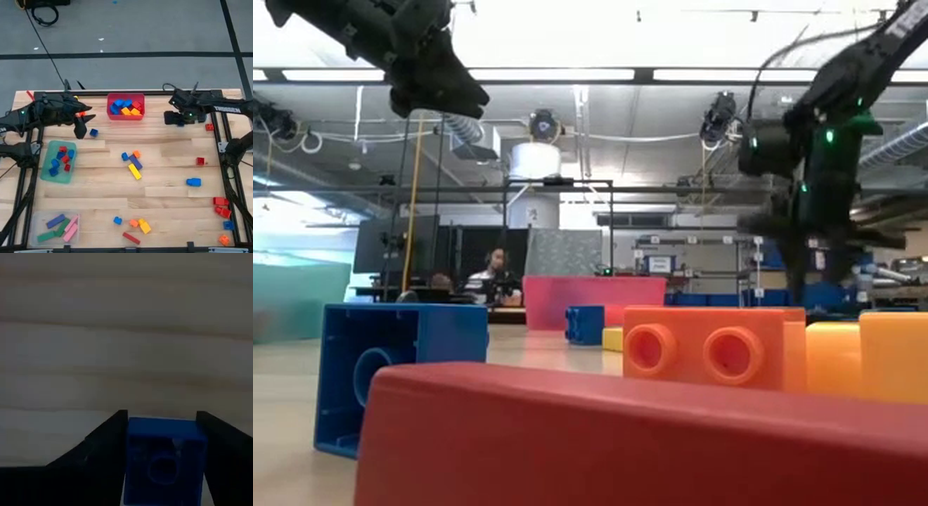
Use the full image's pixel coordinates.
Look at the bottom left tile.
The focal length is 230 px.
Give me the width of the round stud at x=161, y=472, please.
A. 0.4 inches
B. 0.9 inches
A.
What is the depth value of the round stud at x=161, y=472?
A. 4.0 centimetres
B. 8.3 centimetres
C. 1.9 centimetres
B.
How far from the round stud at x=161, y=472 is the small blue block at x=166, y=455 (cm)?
0.8 centimetres
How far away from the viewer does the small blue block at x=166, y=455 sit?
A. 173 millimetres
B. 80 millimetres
B.
